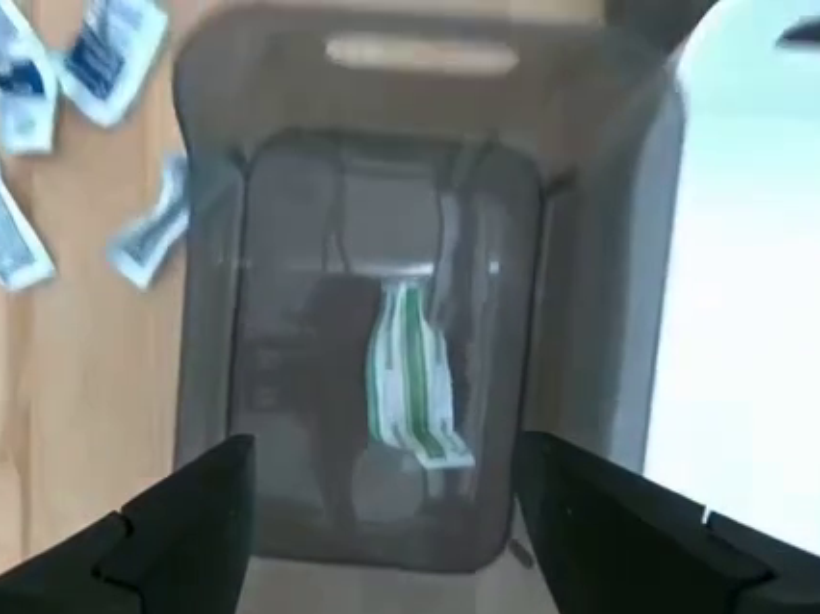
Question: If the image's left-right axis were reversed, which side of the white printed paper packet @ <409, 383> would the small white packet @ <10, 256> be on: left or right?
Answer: Right.

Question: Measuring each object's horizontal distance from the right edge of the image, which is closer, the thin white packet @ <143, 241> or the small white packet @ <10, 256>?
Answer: The thin white packet.

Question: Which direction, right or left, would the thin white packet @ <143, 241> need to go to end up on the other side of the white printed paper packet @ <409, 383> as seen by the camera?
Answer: Right.

